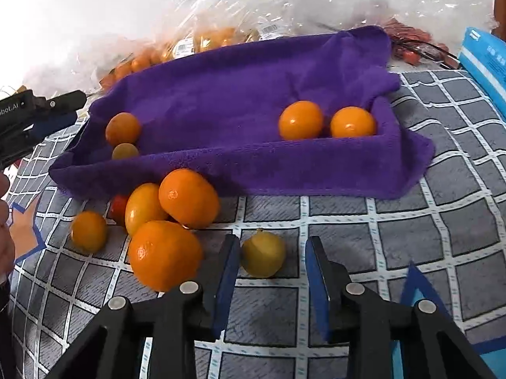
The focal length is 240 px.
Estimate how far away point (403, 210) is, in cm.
13.6
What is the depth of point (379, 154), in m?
0.132
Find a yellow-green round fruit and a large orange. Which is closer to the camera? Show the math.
Yellow-green round fruit: pixel (263, 255), depth ≈ 10.4 cm
Large orange: pixel (186, 195), depth ≈ 13.5 cm
Comparison: 10.4 < 13.5
Closer: yellow-green round fruit
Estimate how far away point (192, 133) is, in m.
0.217
